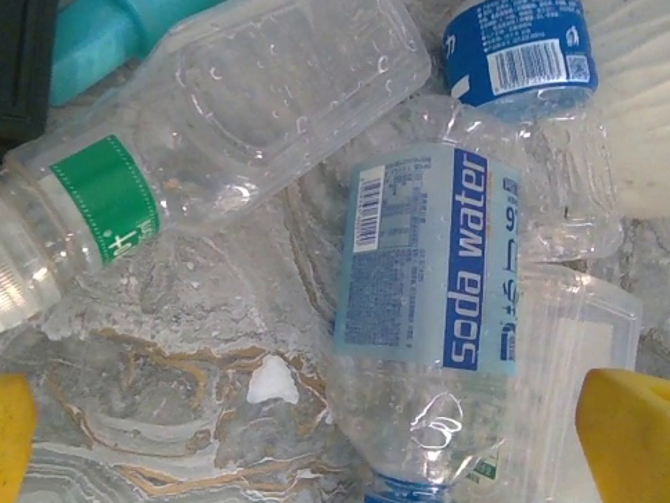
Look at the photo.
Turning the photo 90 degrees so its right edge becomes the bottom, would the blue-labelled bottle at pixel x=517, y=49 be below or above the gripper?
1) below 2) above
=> 1
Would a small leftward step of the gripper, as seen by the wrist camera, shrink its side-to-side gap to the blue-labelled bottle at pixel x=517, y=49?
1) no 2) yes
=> 1
